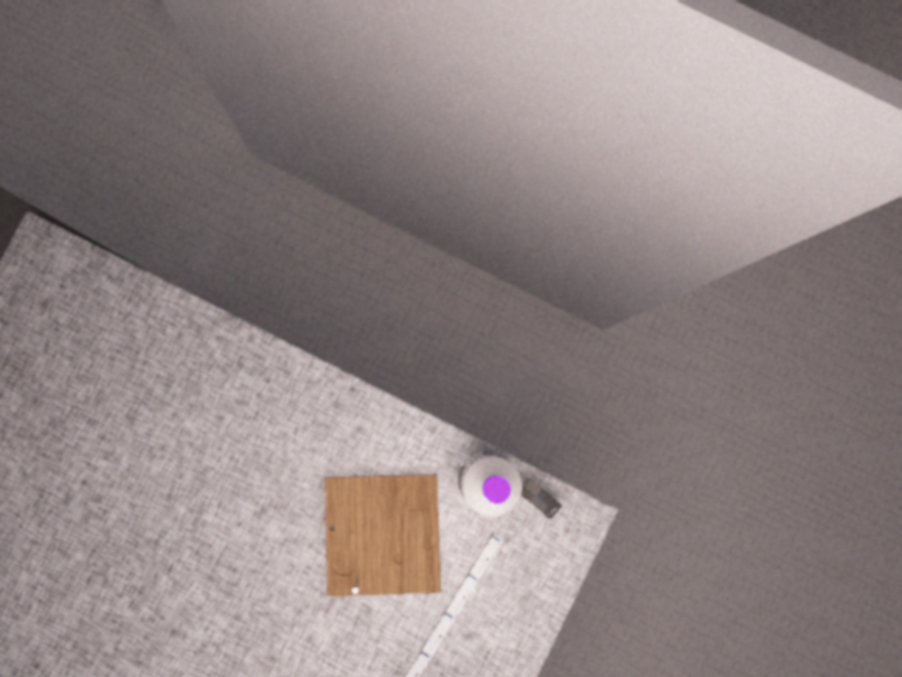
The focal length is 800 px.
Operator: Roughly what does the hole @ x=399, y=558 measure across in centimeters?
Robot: 1.4cm
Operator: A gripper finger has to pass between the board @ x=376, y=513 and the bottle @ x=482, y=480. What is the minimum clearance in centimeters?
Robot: 2.4cm
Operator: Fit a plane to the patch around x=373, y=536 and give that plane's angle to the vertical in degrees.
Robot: 90°
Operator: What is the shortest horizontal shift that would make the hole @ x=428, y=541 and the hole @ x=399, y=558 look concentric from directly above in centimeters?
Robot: 4.1cm
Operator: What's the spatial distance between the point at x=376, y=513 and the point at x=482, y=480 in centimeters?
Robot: 17.7cm
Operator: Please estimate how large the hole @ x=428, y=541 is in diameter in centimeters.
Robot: 1.8cm
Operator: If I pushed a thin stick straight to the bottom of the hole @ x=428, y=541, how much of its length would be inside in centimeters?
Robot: 0.3cm
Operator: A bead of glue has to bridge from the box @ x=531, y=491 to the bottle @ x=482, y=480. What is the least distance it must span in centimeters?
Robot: 1.0cm
